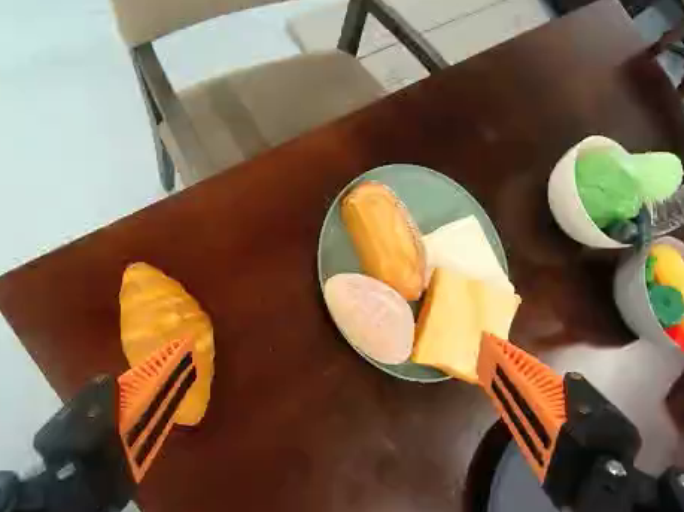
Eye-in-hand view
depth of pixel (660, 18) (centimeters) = 221.2
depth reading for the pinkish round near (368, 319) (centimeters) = 33.7
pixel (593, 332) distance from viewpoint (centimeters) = 52.5
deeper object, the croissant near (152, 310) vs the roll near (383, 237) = roll
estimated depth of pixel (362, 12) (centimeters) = 76.1
